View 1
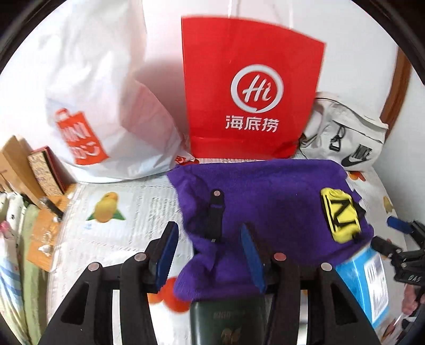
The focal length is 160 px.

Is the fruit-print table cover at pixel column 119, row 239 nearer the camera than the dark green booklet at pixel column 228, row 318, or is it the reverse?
the dark green booklet

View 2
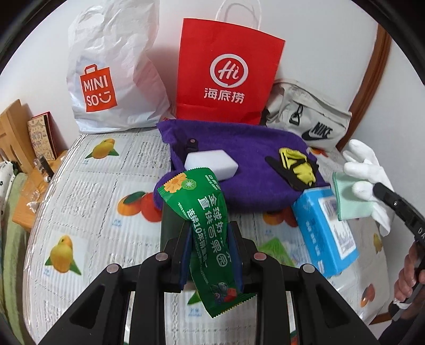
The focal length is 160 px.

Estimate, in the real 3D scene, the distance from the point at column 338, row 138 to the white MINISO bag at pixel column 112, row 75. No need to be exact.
26 inches

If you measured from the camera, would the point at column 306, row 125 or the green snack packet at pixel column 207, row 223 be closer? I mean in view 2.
the green snack packet at pixel column 207, row 223

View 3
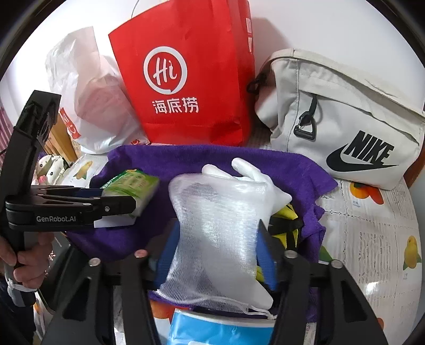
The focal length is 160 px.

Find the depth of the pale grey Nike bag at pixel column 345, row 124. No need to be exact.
6 inches

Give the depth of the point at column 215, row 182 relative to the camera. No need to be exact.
5 inches

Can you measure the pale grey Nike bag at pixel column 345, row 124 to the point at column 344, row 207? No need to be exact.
5 inches

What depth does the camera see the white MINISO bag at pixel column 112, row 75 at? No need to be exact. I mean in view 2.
8 inches

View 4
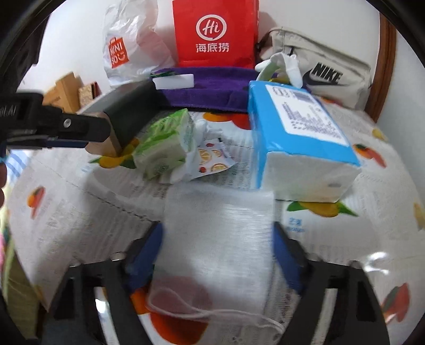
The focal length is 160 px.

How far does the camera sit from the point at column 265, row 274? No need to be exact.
4 inches

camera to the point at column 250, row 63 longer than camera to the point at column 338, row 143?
yes

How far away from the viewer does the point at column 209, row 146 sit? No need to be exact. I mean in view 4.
7 inches

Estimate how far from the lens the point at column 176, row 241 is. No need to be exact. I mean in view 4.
5 inches

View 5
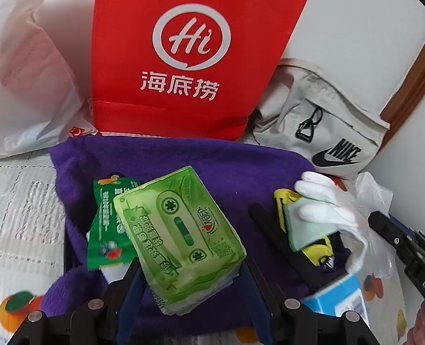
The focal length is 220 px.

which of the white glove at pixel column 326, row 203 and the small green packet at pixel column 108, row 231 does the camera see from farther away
the white glove

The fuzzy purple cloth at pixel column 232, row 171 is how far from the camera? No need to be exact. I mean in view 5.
12 inches

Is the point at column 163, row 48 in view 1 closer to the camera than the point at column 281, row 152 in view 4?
no

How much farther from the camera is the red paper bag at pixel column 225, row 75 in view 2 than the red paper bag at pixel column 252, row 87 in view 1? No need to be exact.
4 inches

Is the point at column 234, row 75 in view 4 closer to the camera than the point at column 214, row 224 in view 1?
no

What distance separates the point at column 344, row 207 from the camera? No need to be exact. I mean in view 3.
7 inches

